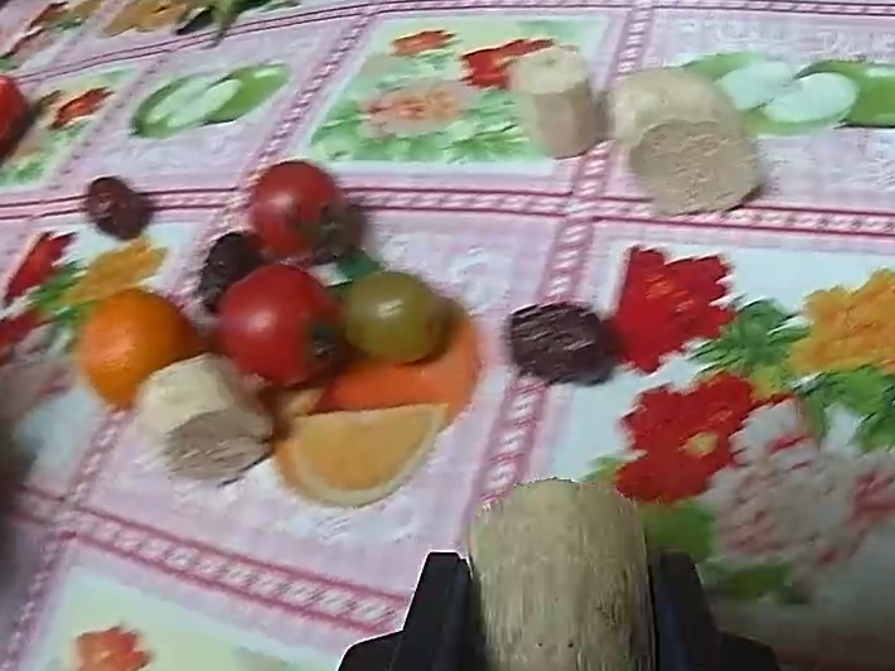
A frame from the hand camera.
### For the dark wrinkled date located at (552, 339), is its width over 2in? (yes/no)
No

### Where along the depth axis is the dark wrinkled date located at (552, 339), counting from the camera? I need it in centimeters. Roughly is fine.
17cm

